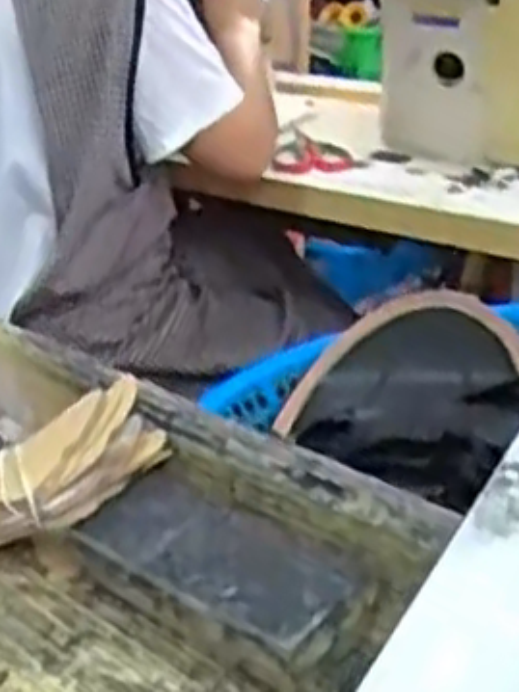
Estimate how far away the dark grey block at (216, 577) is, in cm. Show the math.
Edges: (109, 502), (340, 628)
Real size ≈ 14.1 cm
Size in the image = sqrt((340 - 109)^2 + (628 - 502)^2) = 263 px
Focal length ≈ 1190 px
Distance = focal length * real size / size in the image = 1190 * 14.1 / 263 = 63.8 cm
